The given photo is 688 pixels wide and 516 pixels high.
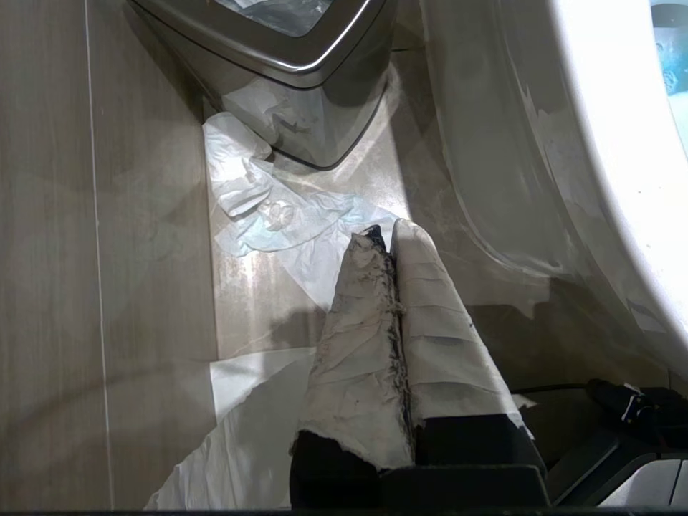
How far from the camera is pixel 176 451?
506 millimetres

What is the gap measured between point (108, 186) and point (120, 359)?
15.4 cm

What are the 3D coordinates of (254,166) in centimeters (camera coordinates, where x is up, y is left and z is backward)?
(12.9, 12.5, -65.7)

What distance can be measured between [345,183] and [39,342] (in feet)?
1.580

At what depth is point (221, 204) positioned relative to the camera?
652 millimetres

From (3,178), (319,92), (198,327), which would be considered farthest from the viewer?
(198,327)

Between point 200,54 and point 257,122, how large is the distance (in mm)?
159

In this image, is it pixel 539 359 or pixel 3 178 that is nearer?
pixel 3 178

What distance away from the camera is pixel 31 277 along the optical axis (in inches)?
12.09

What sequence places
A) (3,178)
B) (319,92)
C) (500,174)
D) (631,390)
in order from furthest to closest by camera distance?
(500,174), (631,390), (319,92), (3,178)

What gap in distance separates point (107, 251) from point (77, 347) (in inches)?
3.62

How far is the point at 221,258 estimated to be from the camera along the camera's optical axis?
67.9cm

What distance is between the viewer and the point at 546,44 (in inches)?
9.77

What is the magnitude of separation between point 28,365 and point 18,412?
0.029 meters

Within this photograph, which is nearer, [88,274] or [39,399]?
[39,399]

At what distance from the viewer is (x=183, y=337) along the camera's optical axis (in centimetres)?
55.4

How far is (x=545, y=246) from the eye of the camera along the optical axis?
0.681 meters

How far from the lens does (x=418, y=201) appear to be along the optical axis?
0.704 meters

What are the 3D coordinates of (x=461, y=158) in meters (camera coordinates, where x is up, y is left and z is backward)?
(0.149, -0.176, -0.699)

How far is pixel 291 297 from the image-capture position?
673 millimetres

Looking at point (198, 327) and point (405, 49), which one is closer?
point (198, 327)

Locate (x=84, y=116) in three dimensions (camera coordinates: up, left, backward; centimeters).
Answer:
(11.8, 21.6, -38.7)

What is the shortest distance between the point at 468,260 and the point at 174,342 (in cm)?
42.2
